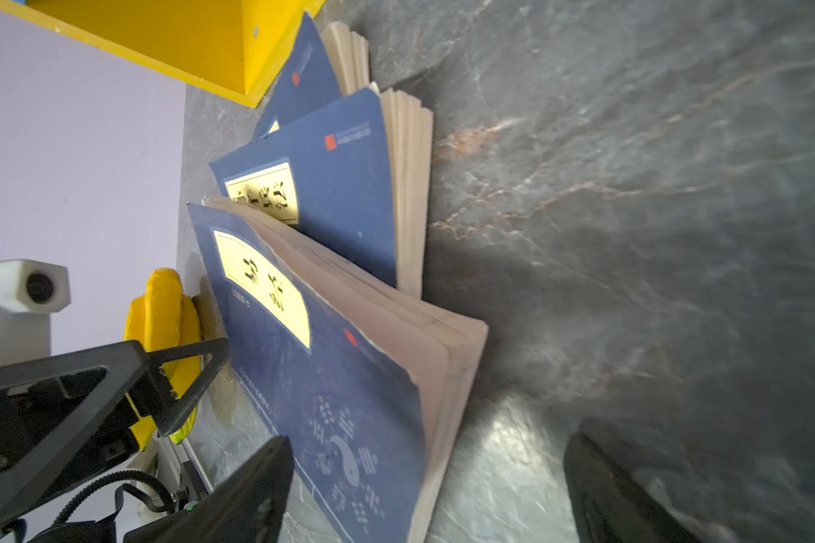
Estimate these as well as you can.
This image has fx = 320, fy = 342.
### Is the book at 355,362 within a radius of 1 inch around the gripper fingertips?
No.

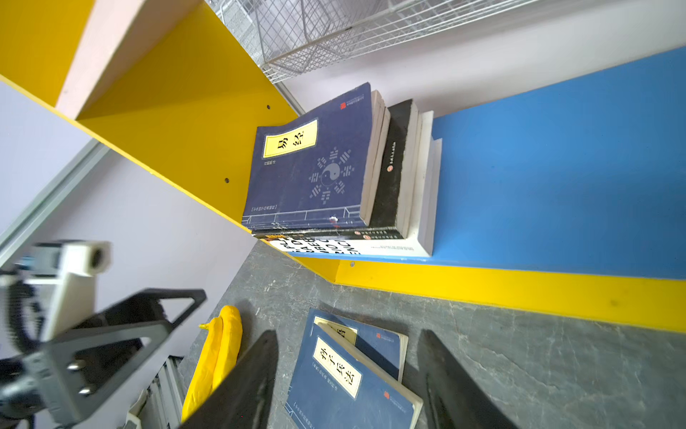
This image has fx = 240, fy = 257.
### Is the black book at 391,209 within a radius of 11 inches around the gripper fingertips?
Yes.

